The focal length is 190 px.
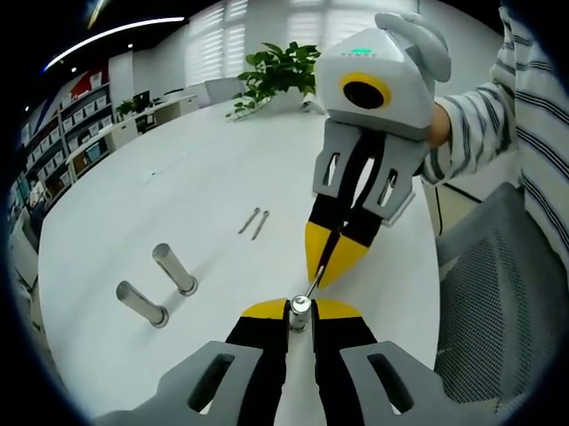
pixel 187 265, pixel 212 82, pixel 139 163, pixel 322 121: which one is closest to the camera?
pixel 187 265

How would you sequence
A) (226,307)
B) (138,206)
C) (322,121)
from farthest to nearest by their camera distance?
(322,121) > (138,206) > (226,307)

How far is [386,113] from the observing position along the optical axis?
8.9 centimetres

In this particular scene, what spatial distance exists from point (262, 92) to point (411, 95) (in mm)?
762

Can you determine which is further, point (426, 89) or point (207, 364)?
point (426, 89)

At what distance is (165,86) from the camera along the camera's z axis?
281.1cm

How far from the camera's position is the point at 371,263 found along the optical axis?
213mm

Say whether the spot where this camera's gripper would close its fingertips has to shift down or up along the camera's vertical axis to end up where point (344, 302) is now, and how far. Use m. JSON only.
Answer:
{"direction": "down", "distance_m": 0.029}

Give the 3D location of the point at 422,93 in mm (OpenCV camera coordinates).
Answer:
(66, -66, 67)

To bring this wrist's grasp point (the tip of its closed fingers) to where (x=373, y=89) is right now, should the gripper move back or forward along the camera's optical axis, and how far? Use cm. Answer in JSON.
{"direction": "back", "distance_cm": 4.3}

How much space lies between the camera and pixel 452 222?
1498 mm

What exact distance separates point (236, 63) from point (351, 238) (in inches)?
131.50

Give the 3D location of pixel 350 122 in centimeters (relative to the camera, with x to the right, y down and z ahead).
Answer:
(4.0, -7.0, 12.4)

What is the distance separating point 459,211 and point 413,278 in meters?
2.326

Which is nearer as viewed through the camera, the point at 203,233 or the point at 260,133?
the point at 203,233

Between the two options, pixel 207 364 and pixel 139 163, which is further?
pixel 139 163

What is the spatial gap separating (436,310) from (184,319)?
284 mm

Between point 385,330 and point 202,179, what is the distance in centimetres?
37.6

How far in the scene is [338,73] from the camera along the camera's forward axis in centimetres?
7.6

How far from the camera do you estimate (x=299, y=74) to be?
0.648 metres

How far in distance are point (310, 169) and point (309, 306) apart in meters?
0.298

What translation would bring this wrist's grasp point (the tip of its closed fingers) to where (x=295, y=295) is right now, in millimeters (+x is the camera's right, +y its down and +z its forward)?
(-5, 21, 66)

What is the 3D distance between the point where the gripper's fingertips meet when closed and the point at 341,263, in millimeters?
40

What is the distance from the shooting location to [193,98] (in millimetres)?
2239

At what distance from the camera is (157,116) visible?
7.733ft

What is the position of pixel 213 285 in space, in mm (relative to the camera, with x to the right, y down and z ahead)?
(-90, 73, 180)

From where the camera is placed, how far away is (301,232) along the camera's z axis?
0.246m
